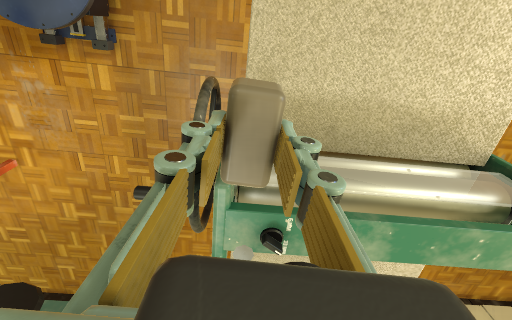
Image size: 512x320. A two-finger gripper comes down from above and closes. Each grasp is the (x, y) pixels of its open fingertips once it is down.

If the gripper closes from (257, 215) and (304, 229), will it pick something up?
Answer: No

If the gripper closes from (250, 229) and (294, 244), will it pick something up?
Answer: Yes

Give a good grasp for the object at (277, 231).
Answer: [[249, 230], [294, 243]]

